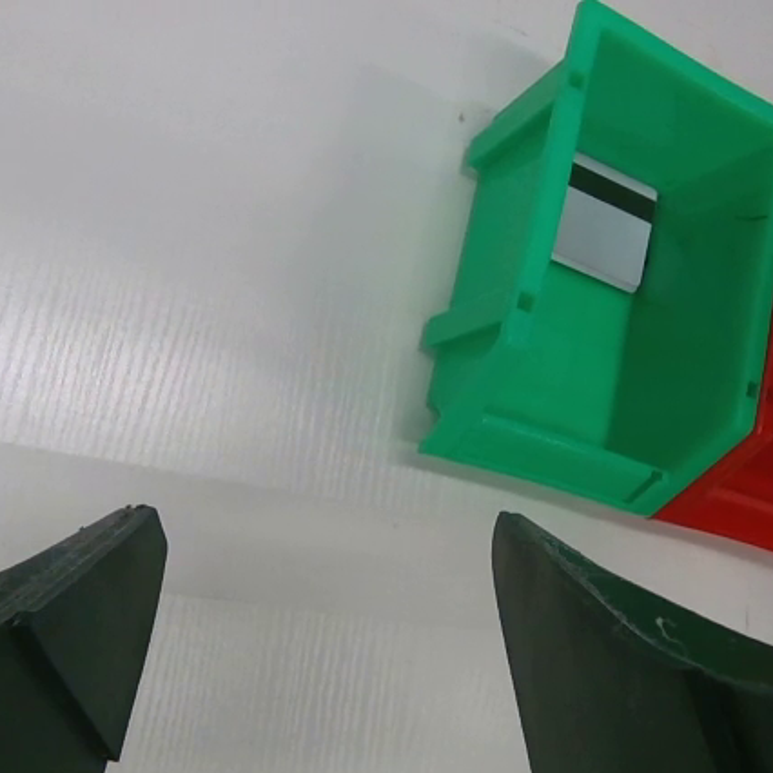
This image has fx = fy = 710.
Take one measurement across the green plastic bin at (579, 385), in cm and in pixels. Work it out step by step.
Physical size ≈ 18.6 cm
Edge pixels: (562, 489), (668, 46)
Size in the image = √((668 - 562)² + (489 - 46)²) = 456 px
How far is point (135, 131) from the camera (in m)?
0.289
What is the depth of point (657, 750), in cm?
6.8
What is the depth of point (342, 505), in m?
0.312
